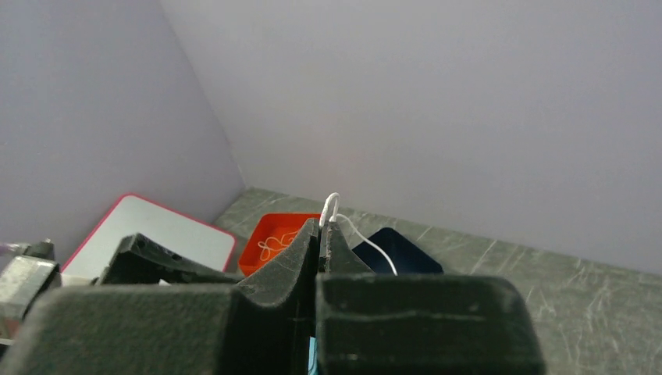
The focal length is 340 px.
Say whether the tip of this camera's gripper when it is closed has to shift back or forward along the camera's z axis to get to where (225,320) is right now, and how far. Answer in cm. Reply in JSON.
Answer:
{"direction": "back", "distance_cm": 11.6}

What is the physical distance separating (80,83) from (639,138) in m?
1.041

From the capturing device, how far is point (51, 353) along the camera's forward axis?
0.030 meters

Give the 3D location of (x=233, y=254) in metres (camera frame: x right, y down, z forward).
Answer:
(-0.281, 0.186, 0.921)

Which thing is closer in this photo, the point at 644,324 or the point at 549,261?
the point at 644,324

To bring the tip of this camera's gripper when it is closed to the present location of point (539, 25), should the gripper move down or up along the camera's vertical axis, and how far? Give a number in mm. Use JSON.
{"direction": "up", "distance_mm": 254}

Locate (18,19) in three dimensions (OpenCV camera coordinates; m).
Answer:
(-0.583, -0.305, 0.615)

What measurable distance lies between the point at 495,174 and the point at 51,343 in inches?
28.97

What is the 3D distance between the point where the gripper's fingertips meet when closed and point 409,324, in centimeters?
11.9

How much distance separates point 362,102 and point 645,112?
47.1 centimetres

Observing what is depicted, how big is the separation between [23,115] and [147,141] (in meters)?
0.247

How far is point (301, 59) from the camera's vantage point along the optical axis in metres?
0.744

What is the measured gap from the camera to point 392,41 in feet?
2.022

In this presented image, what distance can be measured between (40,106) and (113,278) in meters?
0.600

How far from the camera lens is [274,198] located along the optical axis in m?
1.080

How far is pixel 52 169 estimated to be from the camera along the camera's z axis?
2.279ft

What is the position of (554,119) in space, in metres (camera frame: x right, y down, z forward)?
(0.363, -0.111, 0.561)

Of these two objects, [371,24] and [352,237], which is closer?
[371,24]

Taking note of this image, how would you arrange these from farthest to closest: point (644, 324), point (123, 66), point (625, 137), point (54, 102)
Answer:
point (123, 66) → point (54, 102) → point (644, 324) → point (625, 137)

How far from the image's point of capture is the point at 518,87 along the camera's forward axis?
55.9 cm

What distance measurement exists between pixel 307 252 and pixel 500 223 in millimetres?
742

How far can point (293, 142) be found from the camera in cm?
92.5

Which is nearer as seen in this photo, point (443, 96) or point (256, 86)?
point (443, 96)

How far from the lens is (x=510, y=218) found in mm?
724

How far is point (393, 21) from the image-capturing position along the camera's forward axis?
1.945 feet

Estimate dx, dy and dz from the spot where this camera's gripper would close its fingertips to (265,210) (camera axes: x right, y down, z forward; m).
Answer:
(-0.213, 0.057, 0.891)

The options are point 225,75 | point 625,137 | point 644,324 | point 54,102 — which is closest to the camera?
point 625,137
